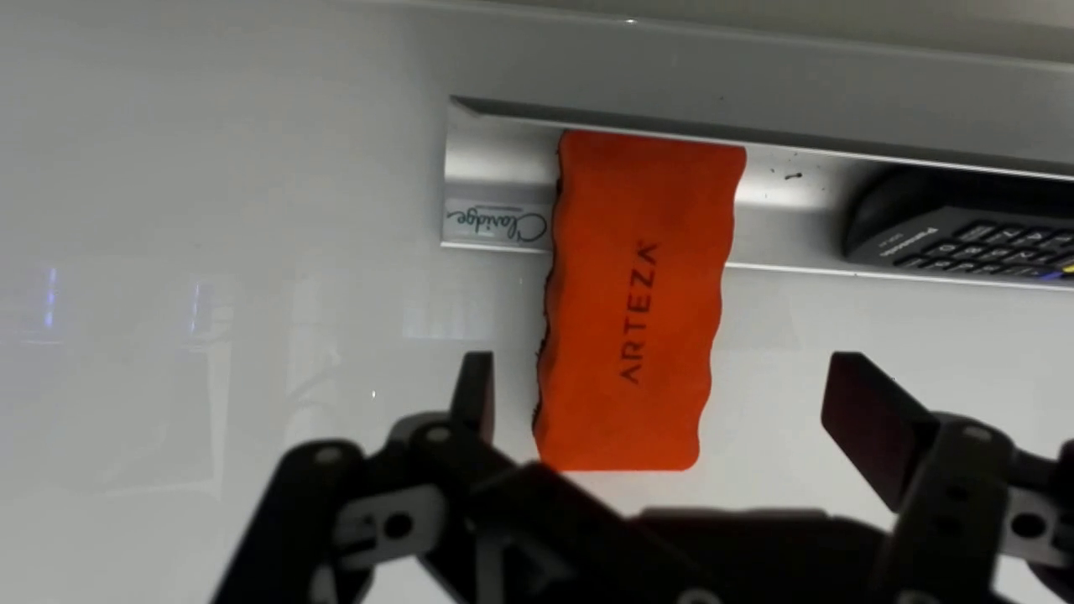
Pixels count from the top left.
Question: I'm curious how wide the orange eraser is. In centimetres, please. Number only.
Answer: 5.5

Question: Quick one: depth of the orange eraser (centimetres)? Number only.
Answer: 18.9

Question: how far is it the whiteboard seen at column 169, row 169 to the orange eraser seen at column 633, row 303
In centimetres, please. Number only.
Answer: 16.8

